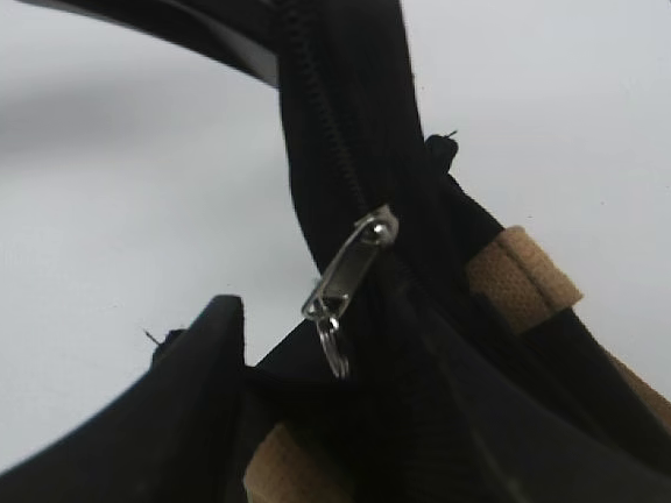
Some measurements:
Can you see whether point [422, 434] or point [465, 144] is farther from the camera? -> point [465, 144]
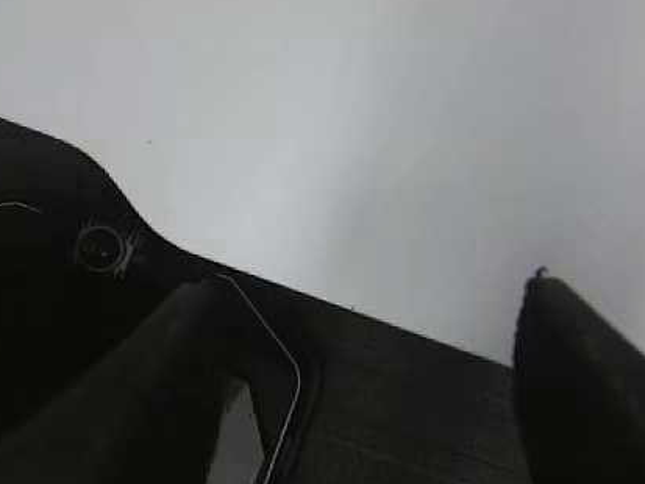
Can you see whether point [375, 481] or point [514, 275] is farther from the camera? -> point [375, 481]
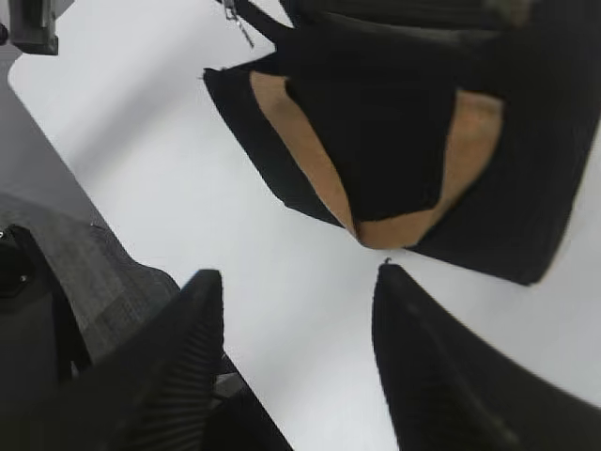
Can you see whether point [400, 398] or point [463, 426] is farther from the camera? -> point [400, 398]
